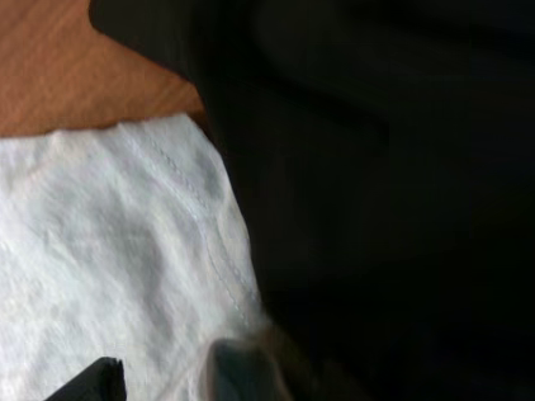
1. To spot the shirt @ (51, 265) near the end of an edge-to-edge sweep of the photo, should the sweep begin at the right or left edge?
right
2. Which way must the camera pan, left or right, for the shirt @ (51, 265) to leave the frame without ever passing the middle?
right
